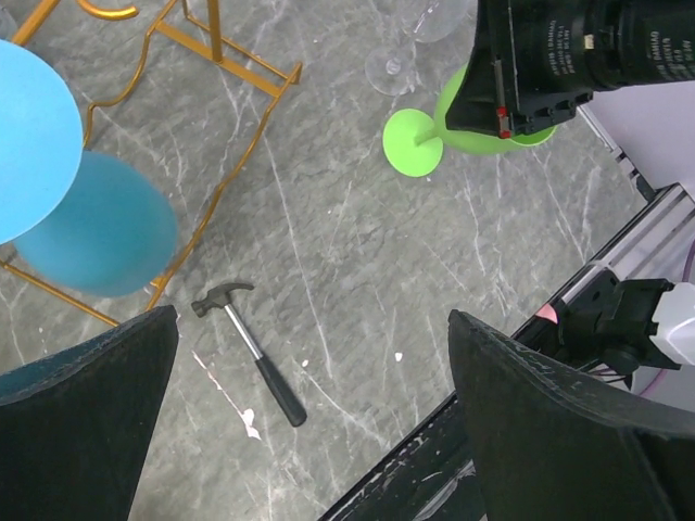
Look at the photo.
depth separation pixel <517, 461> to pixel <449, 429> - 0.438 m
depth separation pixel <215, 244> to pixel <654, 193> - 0.196 m
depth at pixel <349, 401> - 0.509 m
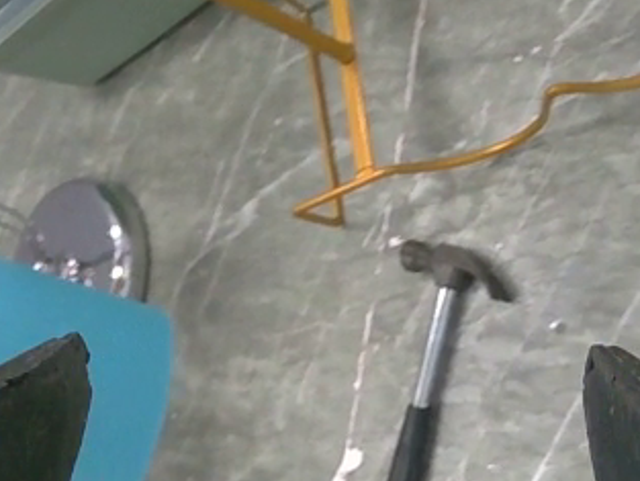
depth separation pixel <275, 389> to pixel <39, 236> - 0.152 m
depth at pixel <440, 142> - 0.498 m
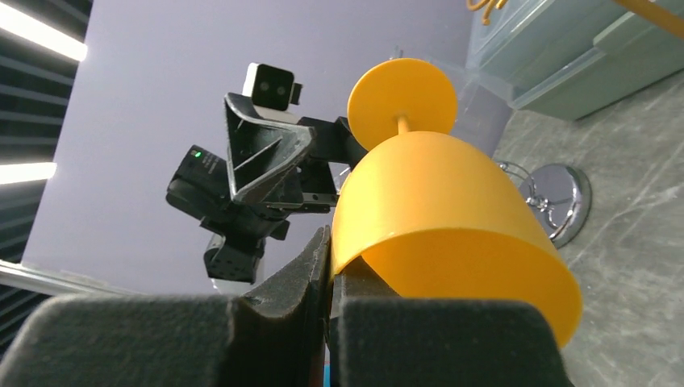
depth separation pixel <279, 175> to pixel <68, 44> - 2.271 m
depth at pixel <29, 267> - 0.731 m
